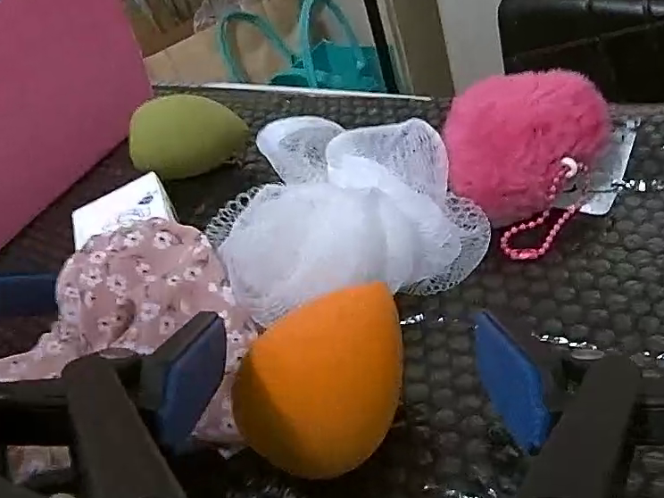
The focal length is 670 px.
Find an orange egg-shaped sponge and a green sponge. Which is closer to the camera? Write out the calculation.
Orange egg-shaped sponge: at (319, 381), depth ≈ 14.6 cm
Green sponge: at (185, 136), depth ≈ 29.7 cm
Compare the depths: 14.6 < 29.7
Closer: orange egg-shaped sponge
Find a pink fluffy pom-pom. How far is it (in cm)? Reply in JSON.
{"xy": [522, 143], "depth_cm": 21.2}
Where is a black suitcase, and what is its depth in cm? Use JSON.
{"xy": [634, 32], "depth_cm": 70.5}
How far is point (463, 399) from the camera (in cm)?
17.3
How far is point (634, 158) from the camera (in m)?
0.234
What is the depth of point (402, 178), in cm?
20.5
